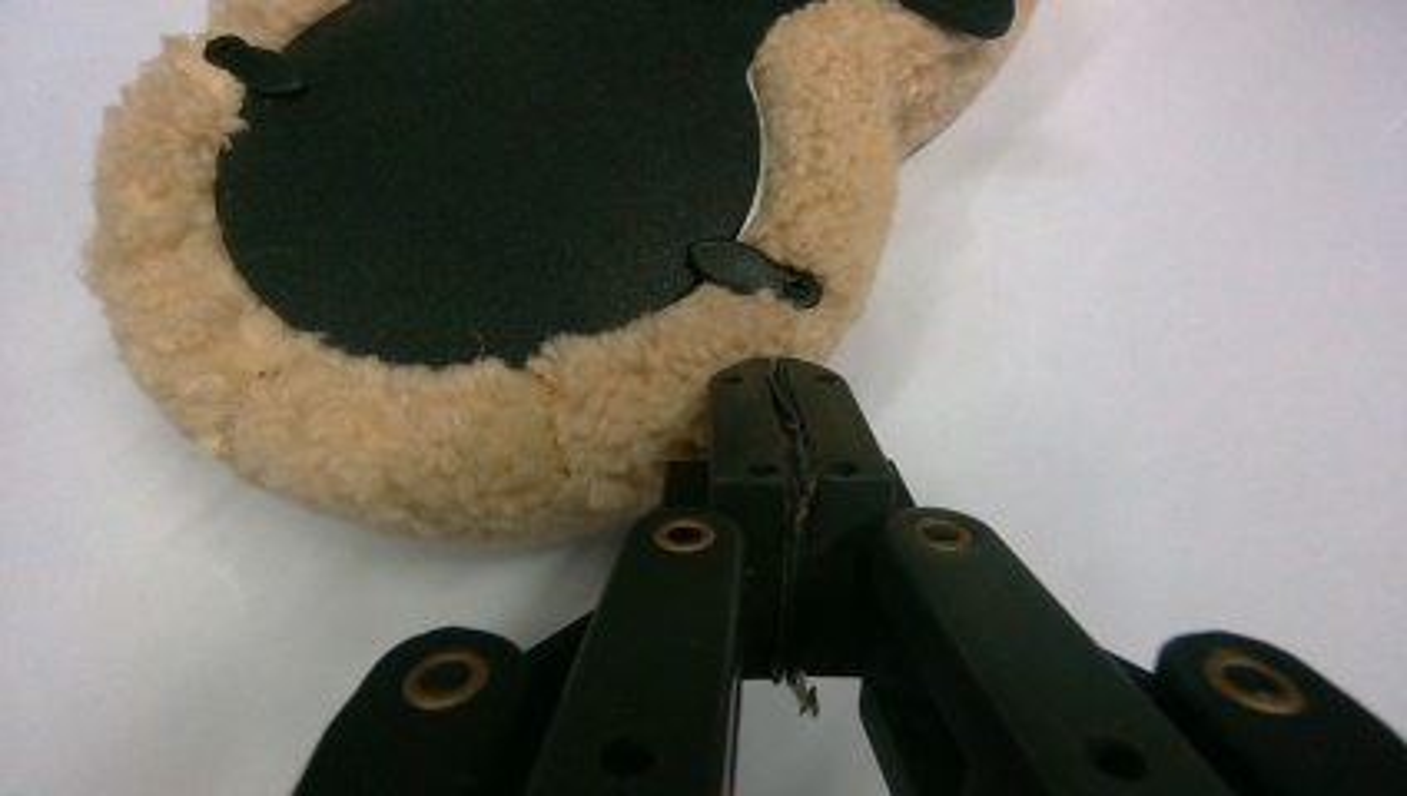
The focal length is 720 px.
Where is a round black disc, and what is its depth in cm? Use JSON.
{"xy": [472, 197], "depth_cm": 11.6}
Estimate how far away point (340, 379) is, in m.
0.10
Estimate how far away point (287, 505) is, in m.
0.12
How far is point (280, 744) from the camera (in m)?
0.11
